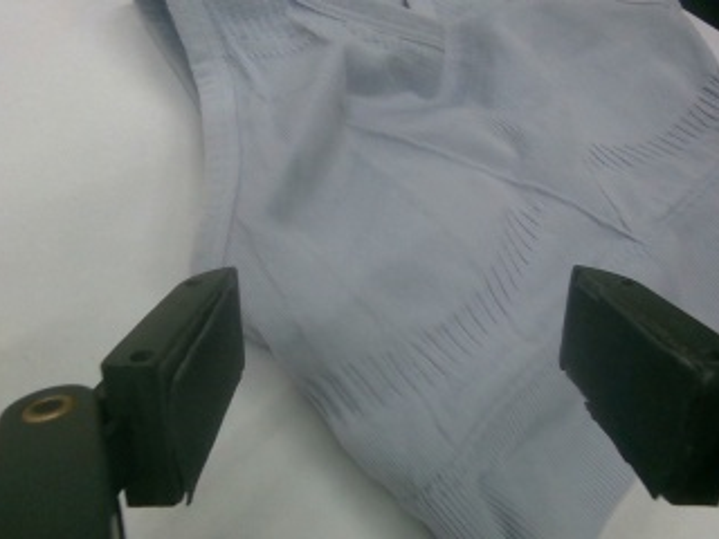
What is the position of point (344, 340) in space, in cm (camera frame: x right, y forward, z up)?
(-0.4, 14.3, -2.1)

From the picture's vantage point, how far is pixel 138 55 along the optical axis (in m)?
0.220

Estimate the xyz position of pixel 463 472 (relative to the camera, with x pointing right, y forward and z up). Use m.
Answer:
(0.029, 0.137, -0.057)

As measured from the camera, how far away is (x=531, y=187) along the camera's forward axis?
209 mm

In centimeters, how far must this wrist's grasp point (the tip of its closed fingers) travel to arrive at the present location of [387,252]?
5.9

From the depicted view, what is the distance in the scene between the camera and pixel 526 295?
182 mm

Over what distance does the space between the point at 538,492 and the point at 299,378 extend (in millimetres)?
81

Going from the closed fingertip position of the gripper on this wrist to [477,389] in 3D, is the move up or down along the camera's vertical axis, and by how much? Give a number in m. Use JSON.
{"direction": "down", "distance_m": 0.031}

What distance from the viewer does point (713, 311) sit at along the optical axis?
22.1 cm

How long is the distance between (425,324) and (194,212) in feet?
0.313

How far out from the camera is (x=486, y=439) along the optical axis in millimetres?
146

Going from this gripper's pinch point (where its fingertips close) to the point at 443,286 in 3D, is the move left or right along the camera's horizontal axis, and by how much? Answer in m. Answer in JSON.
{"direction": "right", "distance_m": 0.021}

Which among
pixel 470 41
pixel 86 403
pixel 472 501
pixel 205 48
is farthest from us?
pixel 470 41

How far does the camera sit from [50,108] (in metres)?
0.191

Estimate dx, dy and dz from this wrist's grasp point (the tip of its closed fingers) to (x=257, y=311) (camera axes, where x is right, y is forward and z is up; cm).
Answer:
(-3.7, 2.3, -0.4)

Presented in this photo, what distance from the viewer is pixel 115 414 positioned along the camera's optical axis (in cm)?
6.6

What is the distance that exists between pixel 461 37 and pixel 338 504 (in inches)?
8.24

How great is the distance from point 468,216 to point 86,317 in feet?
0.459

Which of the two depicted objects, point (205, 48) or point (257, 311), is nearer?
point (257, 311)

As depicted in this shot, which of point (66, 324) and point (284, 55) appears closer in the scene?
point (66, 324)

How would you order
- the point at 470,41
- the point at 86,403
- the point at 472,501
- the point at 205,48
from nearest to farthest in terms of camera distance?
1. the point at 86,403
2. the point at 472,501
3. the point at 205,48
4. the point at 470,41

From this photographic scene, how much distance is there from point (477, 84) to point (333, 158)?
3.56 inches

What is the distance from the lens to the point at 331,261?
0.160 m

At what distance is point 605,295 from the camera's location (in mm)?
85

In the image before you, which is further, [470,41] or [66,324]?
[470,41]

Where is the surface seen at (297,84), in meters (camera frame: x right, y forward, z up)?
(-0.024, 0.186, 0.071)

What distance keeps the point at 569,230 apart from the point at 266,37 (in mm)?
147
